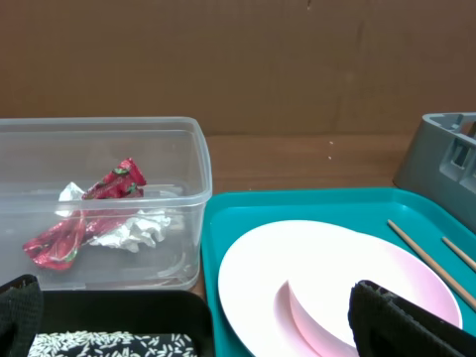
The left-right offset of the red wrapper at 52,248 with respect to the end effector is 119mm left.
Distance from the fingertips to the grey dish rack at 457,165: 431mm.
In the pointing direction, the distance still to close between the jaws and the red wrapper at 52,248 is 141mm.
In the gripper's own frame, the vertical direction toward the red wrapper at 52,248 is down.
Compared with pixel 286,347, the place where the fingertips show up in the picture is higher.
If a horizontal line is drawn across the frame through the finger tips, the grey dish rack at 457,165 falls above it.
